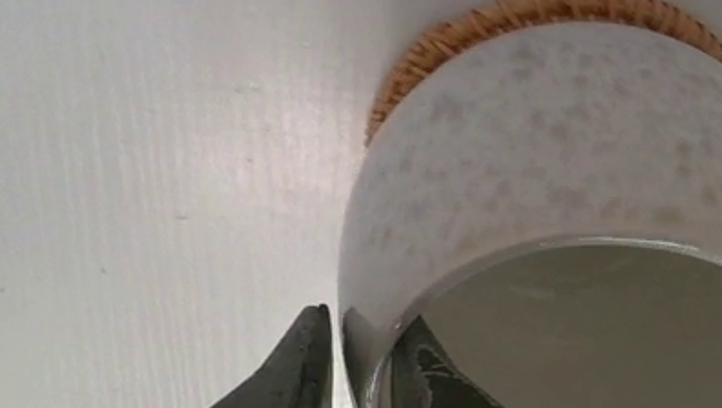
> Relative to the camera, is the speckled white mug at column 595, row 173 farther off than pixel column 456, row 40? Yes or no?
No
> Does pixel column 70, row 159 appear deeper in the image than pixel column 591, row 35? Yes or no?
Yes
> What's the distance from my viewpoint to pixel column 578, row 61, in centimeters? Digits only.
13.9
